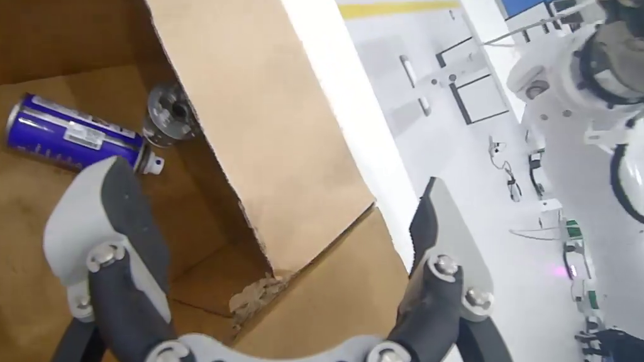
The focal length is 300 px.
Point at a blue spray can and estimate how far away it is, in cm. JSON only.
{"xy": [72, 136], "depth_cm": 22.5}
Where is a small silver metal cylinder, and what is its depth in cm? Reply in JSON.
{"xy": [171, 123], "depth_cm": 26.5}
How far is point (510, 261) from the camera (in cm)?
254.3
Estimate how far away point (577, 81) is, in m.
0.218
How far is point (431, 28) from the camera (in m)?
2.647
